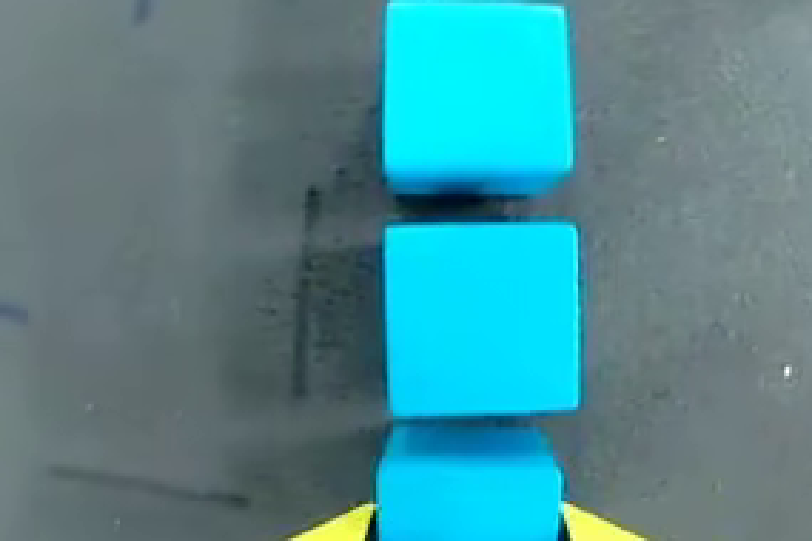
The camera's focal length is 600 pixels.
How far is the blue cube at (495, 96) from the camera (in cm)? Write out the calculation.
Real size ~ 3.0 cm
Opposite edges: (383, 96), (571, 96)
Size in the image = 571 - 383 = 188 px
Depth = focal length * real size / size in the image = 600 * 3.0 / 188 = 9.6 cm
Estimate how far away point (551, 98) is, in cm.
9.3
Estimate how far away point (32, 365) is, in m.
0.114
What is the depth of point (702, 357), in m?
0.126
